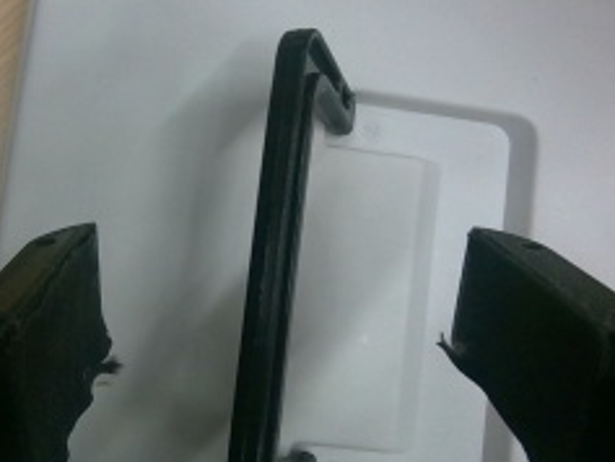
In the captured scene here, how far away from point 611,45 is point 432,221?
79 mm

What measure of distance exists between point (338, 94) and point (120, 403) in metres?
0.10

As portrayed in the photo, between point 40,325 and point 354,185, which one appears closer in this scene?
point 40,325

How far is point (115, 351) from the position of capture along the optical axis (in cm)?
14.6

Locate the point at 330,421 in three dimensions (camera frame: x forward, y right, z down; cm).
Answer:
(15.5, 0.6, 5.2)

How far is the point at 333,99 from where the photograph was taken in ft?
0.46

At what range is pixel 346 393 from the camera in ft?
0.51

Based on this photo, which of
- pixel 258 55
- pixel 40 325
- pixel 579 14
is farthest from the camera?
pixel 579 14

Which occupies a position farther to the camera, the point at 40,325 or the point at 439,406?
the point at 439,406

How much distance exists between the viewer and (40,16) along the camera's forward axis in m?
0.15

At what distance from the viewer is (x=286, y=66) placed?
11.3 cm

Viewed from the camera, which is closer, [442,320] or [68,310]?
[68,310]

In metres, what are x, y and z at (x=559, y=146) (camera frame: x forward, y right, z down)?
(0.178, 0.073, -0.025)

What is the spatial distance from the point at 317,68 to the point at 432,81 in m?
0.06

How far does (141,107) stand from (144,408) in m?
0.08

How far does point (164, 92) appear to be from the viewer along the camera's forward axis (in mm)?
157

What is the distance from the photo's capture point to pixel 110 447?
143mm

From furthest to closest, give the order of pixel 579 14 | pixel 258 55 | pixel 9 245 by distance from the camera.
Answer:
pixel 579 14
pixel 258 55
pixel 9 245

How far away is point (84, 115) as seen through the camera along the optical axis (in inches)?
5.95

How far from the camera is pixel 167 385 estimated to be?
148mm

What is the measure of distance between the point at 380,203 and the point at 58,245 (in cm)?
9.8

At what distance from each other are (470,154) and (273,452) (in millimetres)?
107

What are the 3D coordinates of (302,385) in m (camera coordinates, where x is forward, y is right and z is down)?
(0.154, -0.002, 0.042)
